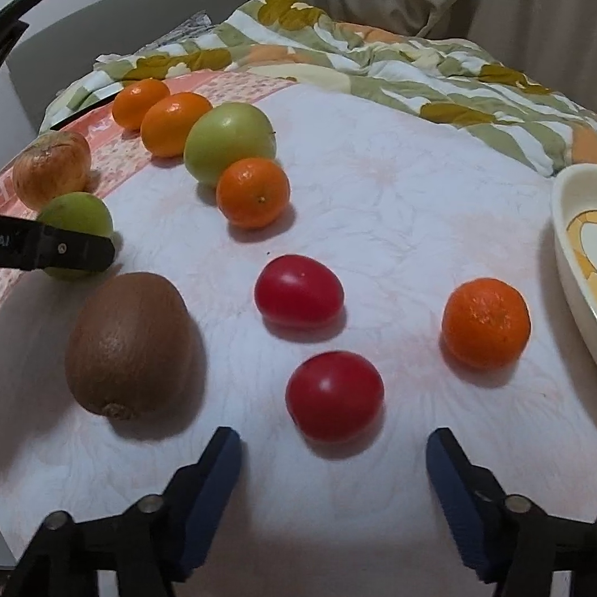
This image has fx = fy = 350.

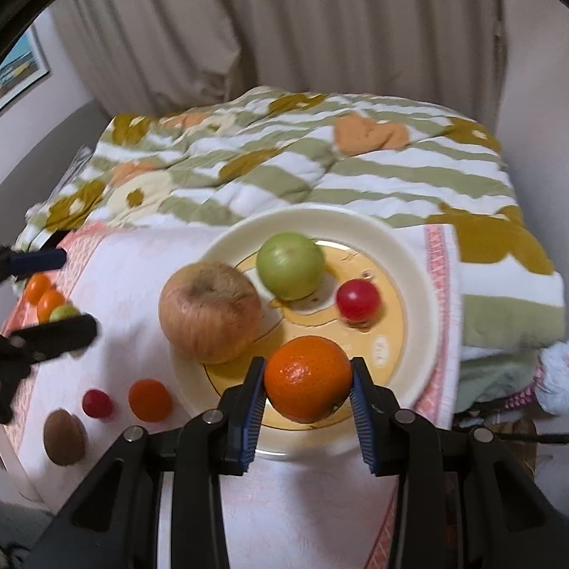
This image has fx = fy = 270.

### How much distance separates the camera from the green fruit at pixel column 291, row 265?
179mm

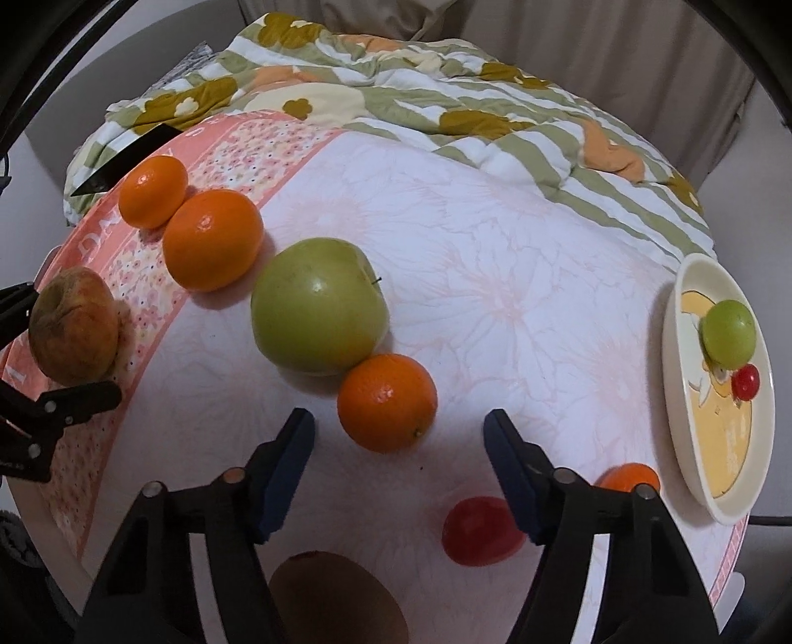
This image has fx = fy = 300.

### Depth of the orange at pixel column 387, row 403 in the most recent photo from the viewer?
96mm

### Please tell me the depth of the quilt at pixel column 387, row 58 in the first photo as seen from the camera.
636mm

